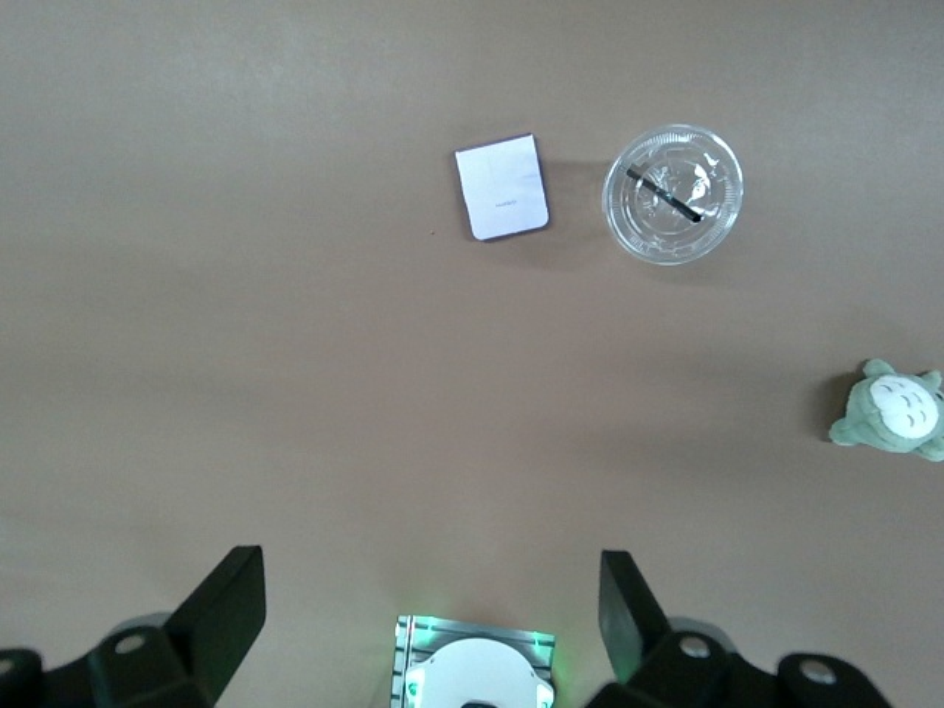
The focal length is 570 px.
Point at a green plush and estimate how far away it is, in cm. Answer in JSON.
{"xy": [893, 409], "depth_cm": 53.1}
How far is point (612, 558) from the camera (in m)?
0.141
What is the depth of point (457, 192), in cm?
55.6
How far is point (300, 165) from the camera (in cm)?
55.7
